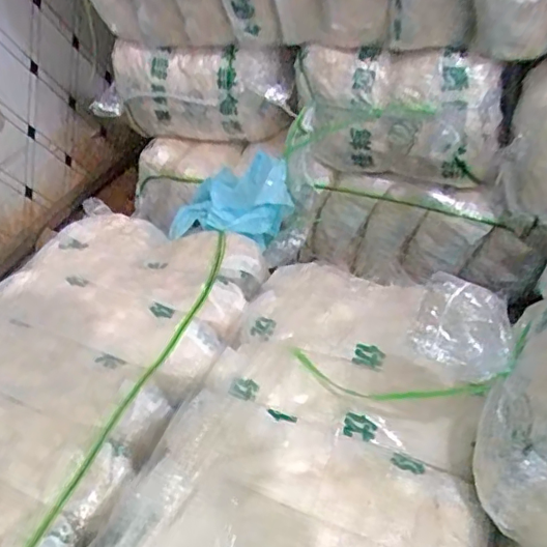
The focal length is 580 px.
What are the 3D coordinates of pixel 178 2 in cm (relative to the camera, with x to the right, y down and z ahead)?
(-11.7, -33.5, 71.1)

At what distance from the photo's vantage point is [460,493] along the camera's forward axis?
0.440 metres

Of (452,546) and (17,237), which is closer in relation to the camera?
(452,546)

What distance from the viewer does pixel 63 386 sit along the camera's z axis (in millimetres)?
532

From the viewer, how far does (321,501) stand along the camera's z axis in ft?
1.459

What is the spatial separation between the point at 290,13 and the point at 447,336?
493mm

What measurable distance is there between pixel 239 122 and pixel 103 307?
1.128 ft

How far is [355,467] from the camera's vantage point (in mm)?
463

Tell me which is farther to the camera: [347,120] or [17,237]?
[17,237]

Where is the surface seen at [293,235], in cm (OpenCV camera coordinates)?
(2.7, -5.1, 77.5)

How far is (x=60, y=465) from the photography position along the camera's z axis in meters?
0.477

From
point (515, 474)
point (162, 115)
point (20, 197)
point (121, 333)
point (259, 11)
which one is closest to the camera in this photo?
point (515, 474)

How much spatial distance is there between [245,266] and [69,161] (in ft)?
2.059

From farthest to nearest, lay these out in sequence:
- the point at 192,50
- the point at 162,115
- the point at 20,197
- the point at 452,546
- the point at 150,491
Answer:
the point at 20,197 → the point at 162,115 → the point at 192,50 → the point at 150,491 → the point at 452,546

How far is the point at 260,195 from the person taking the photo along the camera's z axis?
2.313 ft

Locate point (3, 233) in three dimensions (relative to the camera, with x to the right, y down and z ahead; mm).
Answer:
(-483, -71, 1029)

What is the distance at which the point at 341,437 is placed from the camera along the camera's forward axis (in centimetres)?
48.7

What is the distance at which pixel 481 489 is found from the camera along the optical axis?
15.57 inches

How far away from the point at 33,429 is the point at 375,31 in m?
0.540

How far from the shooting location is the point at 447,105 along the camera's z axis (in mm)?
652

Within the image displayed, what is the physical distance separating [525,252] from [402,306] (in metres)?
0.235

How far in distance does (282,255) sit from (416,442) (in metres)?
0.360

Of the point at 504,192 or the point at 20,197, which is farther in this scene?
the point at 20,197
